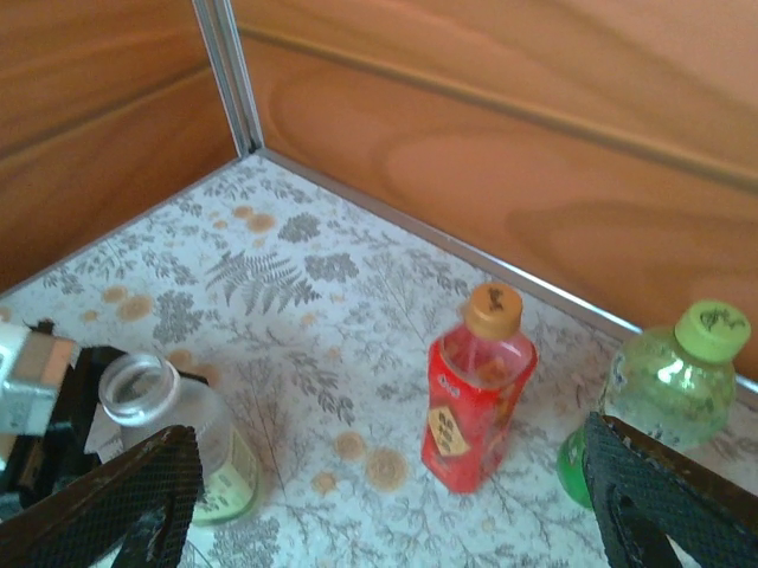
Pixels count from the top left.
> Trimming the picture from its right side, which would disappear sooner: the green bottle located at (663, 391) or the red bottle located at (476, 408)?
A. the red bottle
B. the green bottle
B
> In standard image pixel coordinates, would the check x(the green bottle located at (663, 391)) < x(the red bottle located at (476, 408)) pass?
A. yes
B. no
B
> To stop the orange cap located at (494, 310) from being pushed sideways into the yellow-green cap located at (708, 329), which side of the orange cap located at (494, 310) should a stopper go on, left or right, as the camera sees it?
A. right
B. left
A
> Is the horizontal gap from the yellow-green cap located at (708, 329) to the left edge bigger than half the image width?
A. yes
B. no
A
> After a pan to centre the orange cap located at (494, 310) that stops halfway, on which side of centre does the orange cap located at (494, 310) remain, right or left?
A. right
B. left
A
